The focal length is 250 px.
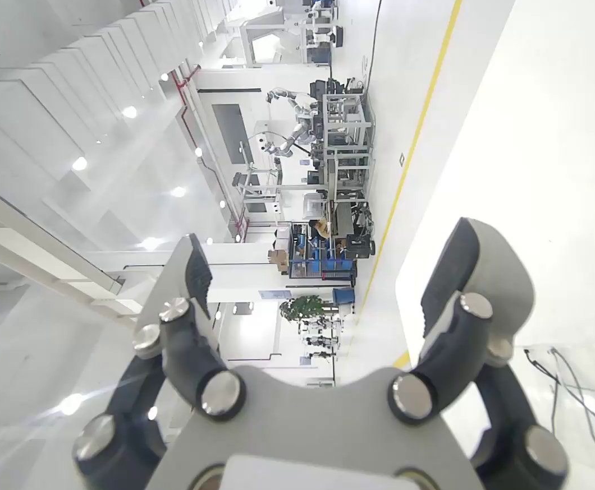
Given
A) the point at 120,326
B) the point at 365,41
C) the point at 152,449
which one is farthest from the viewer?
the point at 120,326

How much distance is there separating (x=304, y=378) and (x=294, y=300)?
8.155 feet

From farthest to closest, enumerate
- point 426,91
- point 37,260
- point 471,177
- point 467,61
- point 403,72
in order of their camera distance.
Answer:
point 37,260 > point 403,72 > point 426,91 > point 467,61 > point 471,177

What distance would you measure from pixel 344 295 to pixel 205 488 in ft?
20.572

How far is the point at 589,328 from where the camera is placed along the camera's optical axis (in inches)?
8.81

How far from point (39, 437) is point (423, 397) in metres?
5.695

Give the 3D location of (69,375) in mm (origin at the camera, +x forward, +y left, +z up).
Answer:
(4349, 3374, -1911)

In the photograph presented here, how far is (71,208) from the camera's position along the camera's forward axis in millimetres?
3664

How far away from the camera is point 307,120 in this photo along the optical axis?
4.153 metres

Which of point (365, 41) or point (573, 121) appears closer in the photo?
point (573, 121)

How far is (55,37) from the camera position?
3.329 metres

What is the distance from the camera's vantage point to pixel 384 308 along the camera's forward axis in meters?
3.516

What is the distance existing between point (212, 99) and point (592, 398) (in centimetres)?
746.4

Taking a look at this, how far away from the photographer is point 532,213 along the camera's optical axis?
0.272 metres

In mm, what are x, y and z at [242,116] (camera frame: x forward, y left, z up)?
(6257, 1400, 3349)

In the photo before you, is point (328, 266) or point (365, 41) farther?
point (328, 266)

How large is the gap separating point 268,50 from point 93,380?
7643 mm

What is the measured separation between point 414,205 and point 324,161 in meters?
2.378

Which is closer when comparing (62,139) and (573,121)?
(573,121)

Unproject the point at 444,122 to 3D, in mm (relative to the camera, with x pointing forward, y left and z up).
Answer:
(1665, -1098, 913)

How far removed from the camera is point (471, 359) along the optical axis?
0.215 feet

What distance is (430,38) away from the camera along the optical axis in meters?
1.776

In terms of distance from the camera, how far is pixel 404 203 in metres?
2.589
